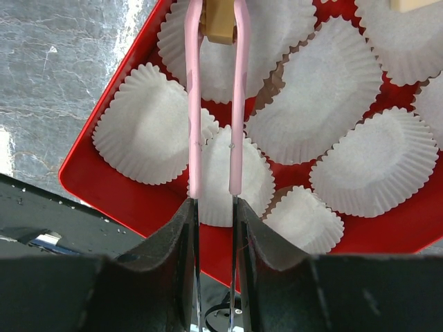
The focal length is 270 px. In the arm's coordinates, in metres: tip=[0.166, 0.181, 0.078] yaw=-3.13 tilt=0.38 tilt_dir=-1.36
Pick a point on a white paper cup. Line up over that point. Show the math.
White paper cup: pixel (266, 41)
Spot straight below the gripper: (223, 155)
Offset right in the picture ≈ 0.025 m
Offset up in the picture ≈ 0.079 m
Picture right, in the arm's axes = (cos(yaw), sin(yaw)) = (cos(-3.13), sin(-3.13)) = (-1.000, -0.012)
Picture up, in the arm's axes = (-sin(yaw), cos(yaw)) = (0.012, -1.000)
Move = offset right × picture right + offset up × picture up = 0.025 × (-1.000, -0.012) + 0.079 × (0.012, -1.000) = (-0.024, -0.079) m
New position = tip + move = (0.166, 0.181) + (-0.024, -0.079) = (0.142, 0.102) m
Distance to move = √((-0.024)² + (-0.079)²) = 0.083 m
Already lined up (within 0.02 m)? 0.083 ≥ 0.02, so no
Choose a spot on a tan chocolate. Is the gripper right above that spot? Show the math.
Tan chocolate: pixel (220, 23)
Spot straight below the gripper: (223, 155)
Offset right in the picture ≈ 0.000 m
Offset up in the picture ≈ 0.088 m
Picture right, in the arm's axes = (cos(yaw), sin(yaw)) = (cos(-3.13), sin(-3.13)) = (-1.000, -0.012)
Picture up, in the arm's axes = (-sin(yaw), cos(yaw)) = (0.012, -1.000)
Move = offset right × picture right + offset up × picture up = 0.000 × (-1.000, -0.012) + 0.088 × (0.012, -1.000) = (0.001, -0.088) m
New position = tip + move = (0.166, 0.181) + (0.001, -0.088) = (0.167, 0.093) m
Distance to move = √(0.001² + (-0.088)²) = 0.088 m
Lined up (within 0.02 m)? 0.088 ≥ 0.02, so no
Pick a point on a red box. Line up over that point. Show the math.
Red box: pixel (91, 187)
Spot straight below the gripper: (223, 155)
Offset right in the picture ≈ -0.080 m
Offset up in the picture ≈ -0.003 m
Picture right, in the arm's axes = (cos(yaw), sin(yaw)) = (cos(-3.13), sin(-3.13)) = (-1.000, -0.012)
Picture up, in the arm's axes = (-sin(yaw), cos(yaw)) = (0.012, -1.000)
Move = offset right × picture right + offset up × picture up = -0.080 × (-1.000, -0.012) + (-0.003) × (0.012, -1.000) = (0.080, 0.004) m
New position = tip + move = (0.166, 0.181) + (0.080, 0.004) = (0.246, 0.185) m
Distance to move = √(0.080² + 0.004²) = 0.080 m
Already lined up (within 0.02 m)? 0.080 ≥ 0.02, so no
